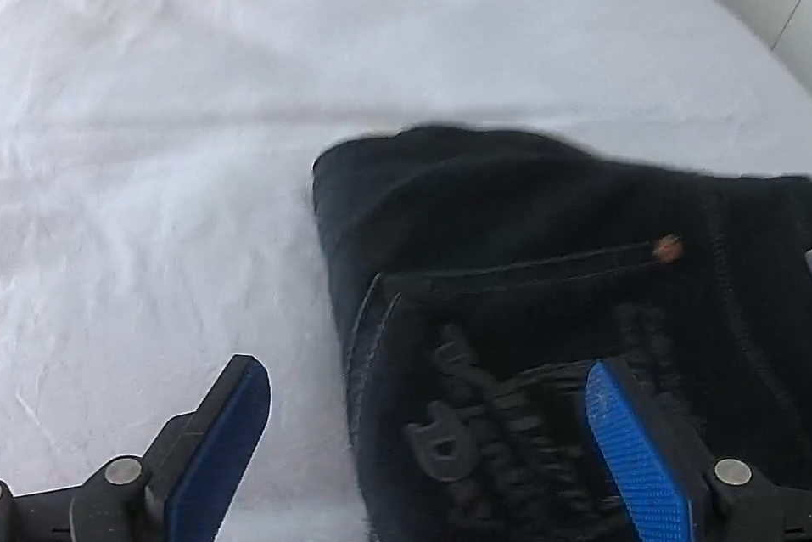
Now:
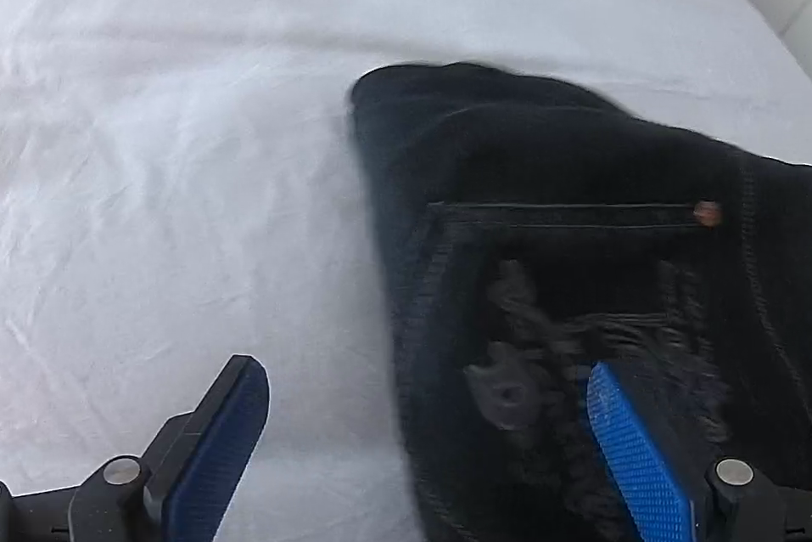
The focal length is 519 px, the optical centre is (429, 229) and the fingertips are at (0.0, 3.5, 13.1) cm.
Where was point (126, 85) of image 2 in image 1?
[113, 173]
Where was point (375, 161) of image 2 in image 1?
[328, 236]
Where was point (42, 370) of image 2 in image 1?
[48, 438]
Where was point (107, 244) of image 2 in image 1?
[101, 322]
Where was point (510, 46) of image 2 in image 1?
[478, 99]
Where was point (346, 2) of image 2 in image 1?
[318, 73]
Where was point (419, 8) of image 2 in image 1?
[390, 72]
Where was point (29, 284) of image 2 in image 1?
[33, 362]
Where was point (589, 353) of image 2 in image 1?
[537, 404]
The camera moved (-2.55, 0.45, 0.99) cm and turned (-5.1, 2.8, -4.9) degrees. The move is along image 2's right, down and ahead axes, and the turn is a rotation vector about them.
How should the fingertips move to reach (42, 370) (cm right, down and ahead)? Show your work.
In image 1: (48, 438)
Lens distortion: too large to triangulate
Estimated depth ≈ 12.7 cm
Right of the camera ≈ -12.3 cm
Down from the camera ≈ 4.5 cm
From the fingertips = (right, down, depth) - fingertips = (-12.3, 4.5, 12.7) - (0.0, 3.5, 13.1) = (-12.3, 1.0, -0.4) cm
Between the fingers? no
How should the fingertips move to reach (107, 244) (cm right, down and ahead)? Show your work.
In image 1: (101, 322)
Lens distortion: too large to triangulate
Estimated depth ≈ 15.7 cm
Right of the camera ≈ -11.3 cm
Down from the camera ≈ 0.5 cm
From the fingertips = (right, down, depth) - fingertips = (-11.3, 0.5, 15.7) - (0.0, 3.5, 13.1) = (-11.3, -3.0, 2.6) cm
Between the fingers? no
